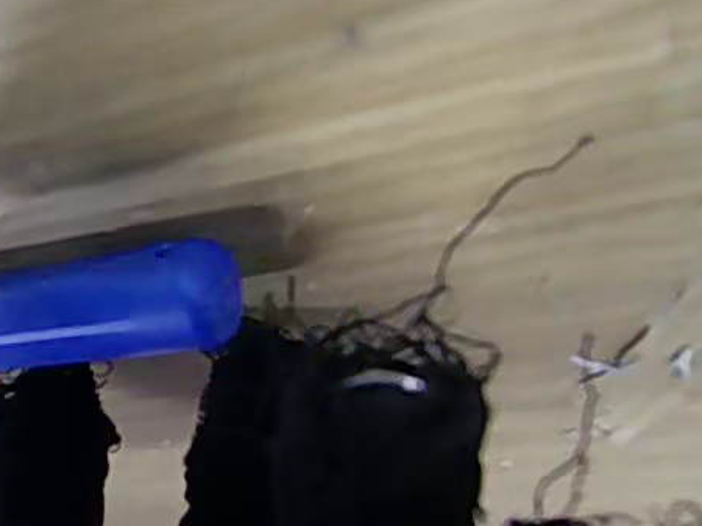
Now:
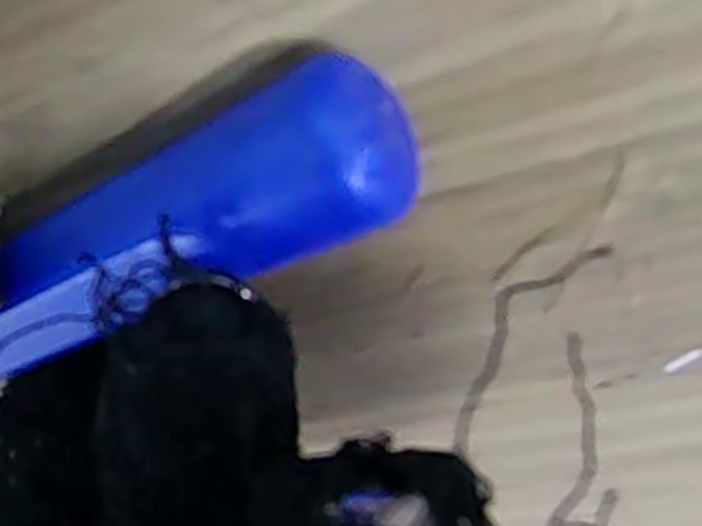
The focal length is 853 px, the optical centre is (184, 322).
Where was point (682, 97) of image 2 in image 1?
[304, 146]
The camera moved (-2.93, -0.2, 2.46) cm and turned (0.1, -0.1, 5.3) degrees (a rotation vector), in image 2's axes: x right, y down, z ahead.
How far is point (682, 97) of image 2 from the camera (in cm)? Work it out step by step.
Match in image 1: (304, 146)
Lens distortion: small
With the camera's turn undone = (304, 146) rotated by (-0.1, 0.1, -5.3) degrees = (289, 137)
Parallax in x = 289 - 682 = -393 px
Pixels from centre = 289 - 184 = 105 px
Depth = (focal length × move right - pixels from centre × move ahead) / parallax = (853 × (-2.93) - 105 × 2.46) / (-393) = (-2499.29 - 258.3) / (-393) = -2757.59 / (-393) = 7.0 cm
